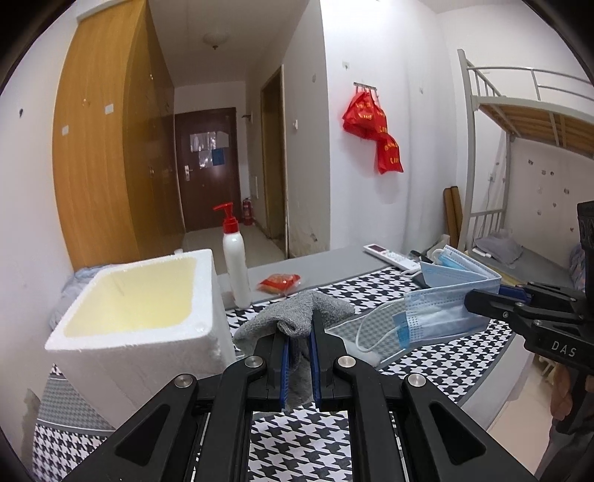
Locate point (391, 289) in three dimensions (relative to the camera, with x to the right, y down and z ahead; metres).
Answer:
(0.203, 0.070, 0.473)

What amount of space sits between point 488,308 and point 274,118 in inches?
114.32

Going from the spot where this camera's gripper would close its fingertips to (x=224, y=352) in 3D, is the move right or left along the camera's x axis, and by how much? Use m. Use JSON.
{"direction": "left", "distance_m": 0.062}

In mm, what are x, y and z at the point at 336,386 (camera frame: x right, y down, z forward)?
(13, 45, 70)

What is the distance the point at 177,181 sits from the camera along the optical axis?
3208 millimetres

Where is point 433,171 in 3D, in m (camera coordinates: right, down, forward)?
(1.257, -0.806, 1.753)

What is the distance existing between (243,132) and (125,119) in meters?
2.782

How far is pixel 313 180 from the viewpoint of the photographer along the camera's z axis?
1.620 meters

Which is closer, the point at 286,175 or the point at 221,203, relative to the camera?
the point at 286,175

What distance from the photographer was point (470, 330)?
147mm

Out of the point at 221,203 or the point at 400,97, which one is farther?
the point at 221,203

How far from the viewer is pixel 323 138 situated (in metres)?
1.356

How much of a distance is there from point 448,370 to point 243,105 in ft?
13.637

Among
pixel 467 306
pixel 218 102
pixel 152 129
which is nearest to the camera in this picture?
pixel 467 306

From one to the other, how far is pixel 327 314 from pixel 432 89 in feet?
7.873

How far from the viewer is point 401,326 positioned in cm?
16.0

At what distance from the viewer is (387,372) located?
27.5cm

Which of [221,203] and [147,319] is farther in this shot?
[221,203]

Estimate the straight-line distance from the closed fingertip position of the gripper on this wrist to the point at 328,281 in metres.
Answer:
0.394

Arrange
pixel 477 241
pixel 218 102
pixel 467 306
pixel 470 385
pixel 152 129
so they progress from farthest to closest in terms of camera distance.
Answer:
pixel 218 102 > pixel 152 129 > pixel 477 241 > pixel 470 385 > pixel 467 306

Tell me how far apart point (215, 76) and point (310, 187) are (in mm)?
2840

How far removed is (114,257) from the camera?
1.121 metres

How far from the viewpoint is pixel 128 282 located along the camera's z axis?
0.246 meters

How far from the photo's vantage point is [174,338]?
13.3 centimetres

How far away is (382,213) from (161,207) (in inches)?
81.61

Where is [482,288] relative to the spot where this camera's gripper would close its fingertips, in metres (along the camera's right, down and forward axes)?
(0.149, -0.010, 0.010)

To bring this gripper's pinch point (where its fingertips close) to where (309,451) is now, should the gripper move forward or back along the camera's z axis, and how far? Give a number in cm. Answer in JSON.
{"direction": "forward", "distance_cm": 4.9}
